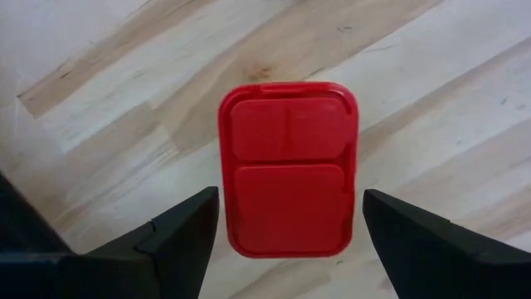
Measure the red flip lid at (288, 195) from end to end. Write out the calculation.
Real size ≈ 6.6 cm
Edge pixels: (288, 83), (288, 257)
Size in the image = 257 − 83 = 174 px
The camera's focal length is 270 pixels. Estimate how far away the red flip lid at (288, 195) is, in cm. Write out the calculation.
Depth = focal length × real size / size in the image = 270 × 6.6 / 174 = 10.2 cm
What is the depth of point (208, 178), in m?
0.193
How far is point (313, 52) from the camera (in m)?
0.166
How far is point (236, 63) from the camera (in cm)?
16.7
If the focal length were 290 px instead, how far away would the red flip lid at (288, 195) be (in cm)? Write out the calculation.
Depth = focal length × real size / size in the image = 290 × 6.6 / 174 = 11.0 cm
